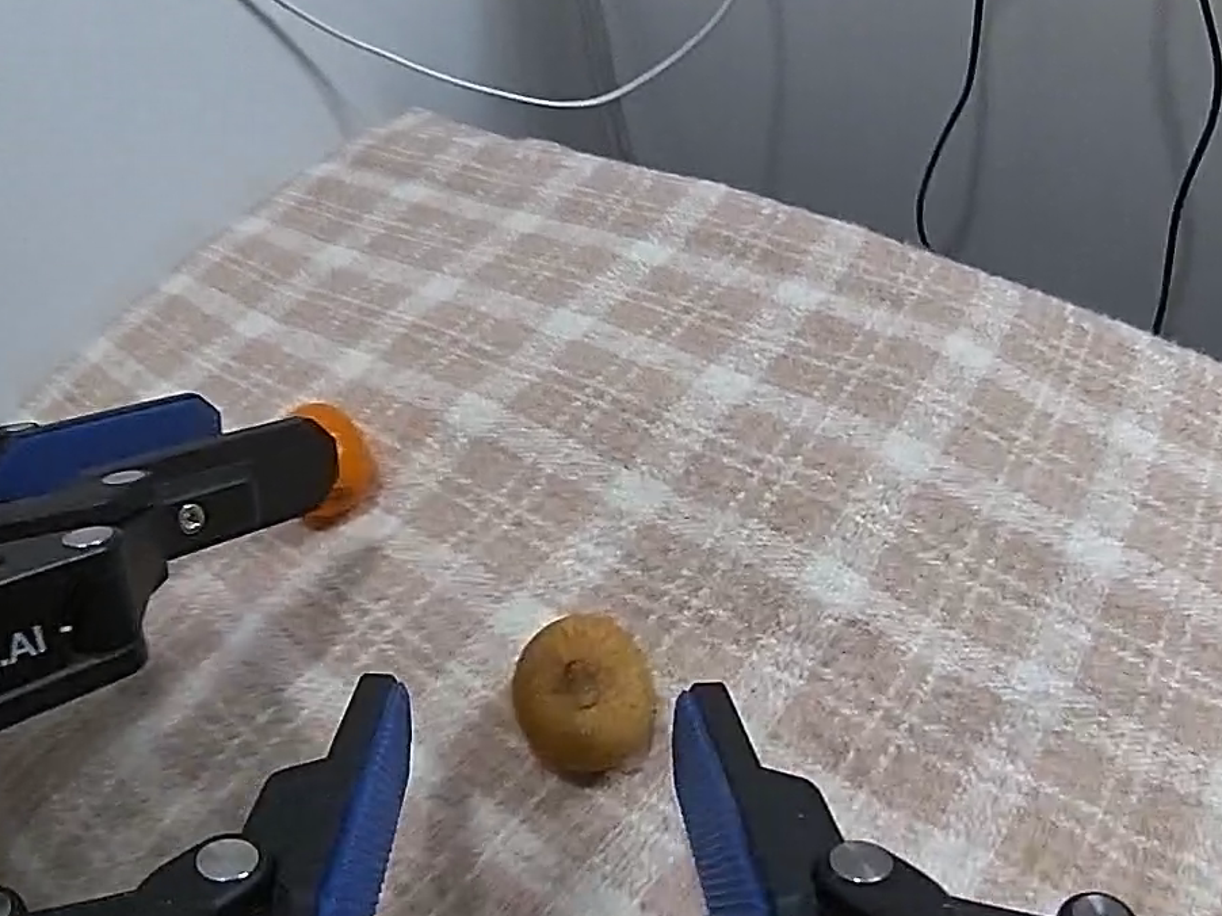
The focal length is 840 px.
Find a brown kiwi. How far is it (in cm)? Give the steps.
Location: (583, 684)
Edges: (555, 621), (613, 767)
Size in the image = √((613 − 555)² + (767 − 621)²) = 157 px
Actual size ≈ 2.8 cm
Depth = focal length × actual size ÷ size in the image = 840 × 2.8 ÷ 157 = 15.0 cm
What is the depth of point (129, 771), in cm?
16.3
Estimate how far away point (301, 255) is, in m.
0.281
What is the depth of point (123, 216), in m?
0.277
